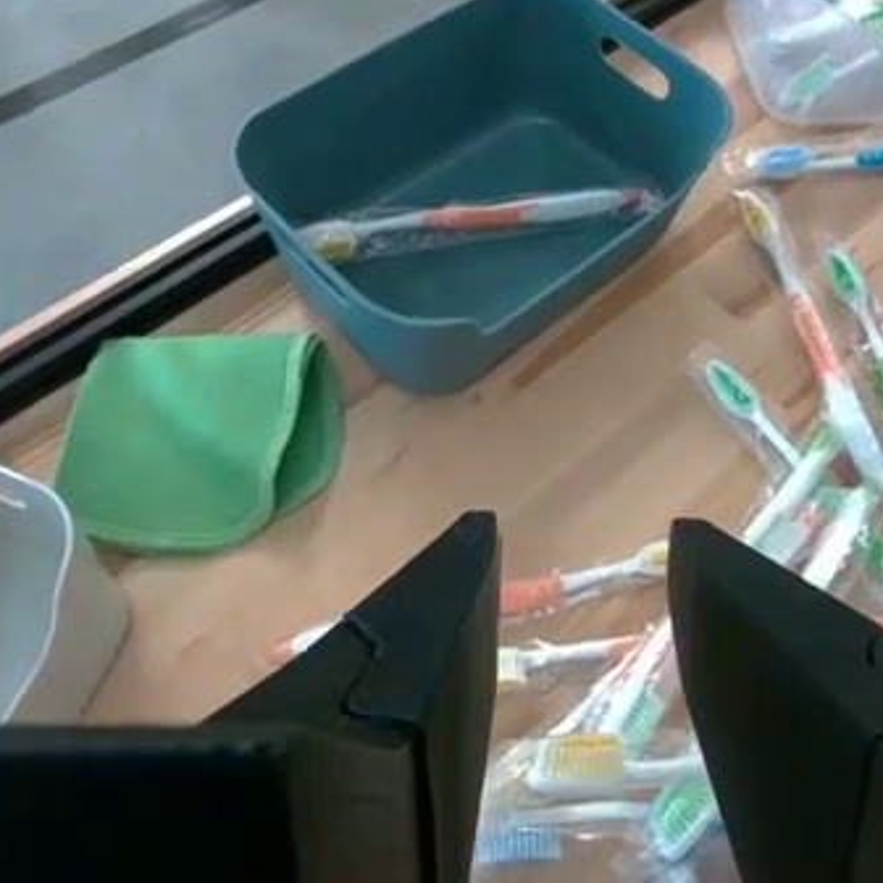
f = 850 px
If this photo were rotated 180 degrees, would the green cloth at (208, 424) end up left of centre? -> no
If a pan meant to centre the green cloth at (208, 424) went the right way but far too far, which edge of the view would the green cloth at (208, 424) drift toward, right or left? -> right
